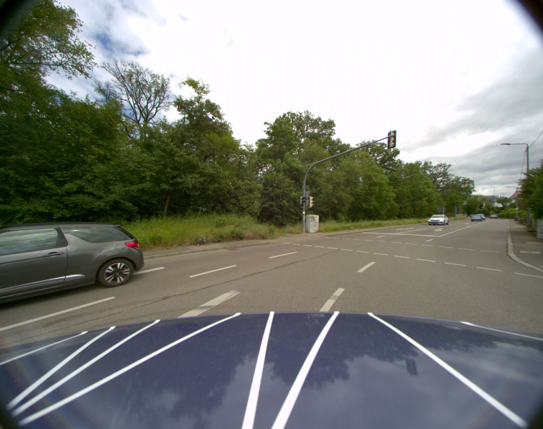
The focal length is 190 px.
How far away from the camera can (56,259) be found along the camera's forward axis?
3.55m

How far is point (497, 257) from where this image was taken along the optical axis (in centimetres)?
764

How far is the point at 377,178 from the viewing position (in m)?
31.6

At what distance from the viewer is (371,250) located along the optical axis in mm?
8946

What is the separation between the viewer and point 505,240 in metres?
12.5

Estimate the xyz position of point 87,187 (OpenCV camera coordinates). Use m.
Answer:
(-9.31, -1.46, 9.59)

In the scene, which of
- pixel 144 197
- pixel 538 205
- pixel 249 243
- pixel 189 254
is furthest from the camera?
pixel 538 205

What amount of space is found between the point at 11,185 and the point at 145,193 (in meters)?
5.08

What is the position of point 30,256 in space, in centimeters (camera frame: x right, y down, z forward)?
(-448, 74, 354)

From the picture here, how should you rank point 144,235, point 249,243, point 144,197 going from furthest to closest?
point 144,197, point 249,243, point 144,235

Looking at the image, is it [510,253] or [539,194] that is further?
[539,194]

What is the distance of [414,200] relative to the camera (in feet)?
150

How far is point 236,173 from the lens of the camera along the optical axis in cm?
1751

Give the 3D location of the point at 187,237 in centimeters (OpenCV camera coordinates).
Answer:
(-416, 101, 932)

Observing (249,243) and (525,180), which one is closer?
(249,243)

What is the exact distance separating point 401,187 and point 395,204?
24.6 feet

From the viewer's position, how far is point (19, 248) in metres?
3.53

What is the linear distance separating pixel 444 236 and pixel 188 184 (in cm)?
1831

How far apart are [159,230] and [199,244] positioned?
8.10 feet

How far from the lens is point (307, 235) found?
14.5m

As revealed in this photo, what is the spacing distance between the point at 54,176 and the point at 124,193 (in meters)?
3.08

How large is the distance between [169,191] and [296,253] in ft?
30.9

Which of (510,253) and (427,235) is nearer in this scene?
(510,253)
